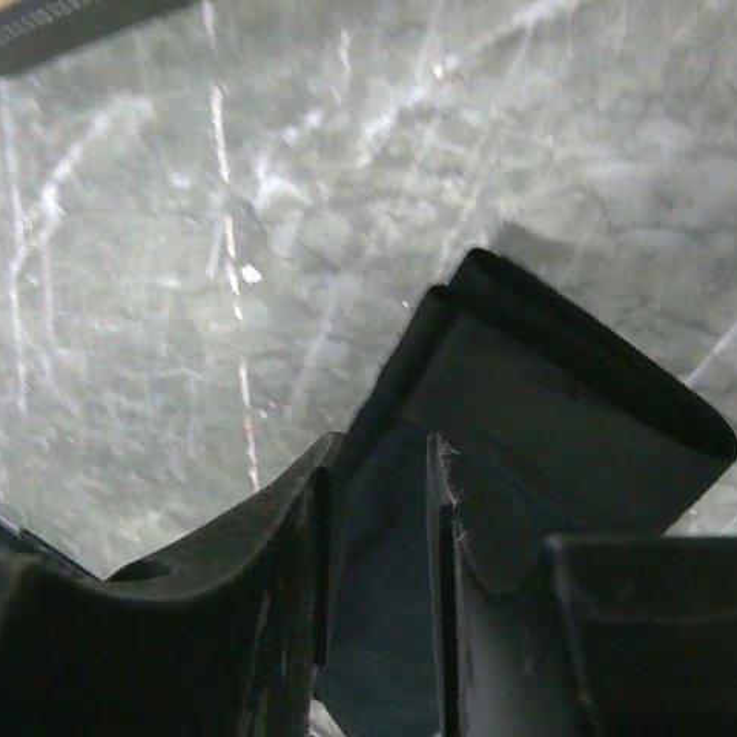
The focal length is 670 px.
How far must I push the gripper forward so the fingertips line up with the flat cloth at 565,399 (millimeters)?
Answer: Around 34 mm forward.
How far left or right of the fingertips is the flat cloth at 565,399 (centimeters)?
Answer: 4.9 cm to the right, approximately.
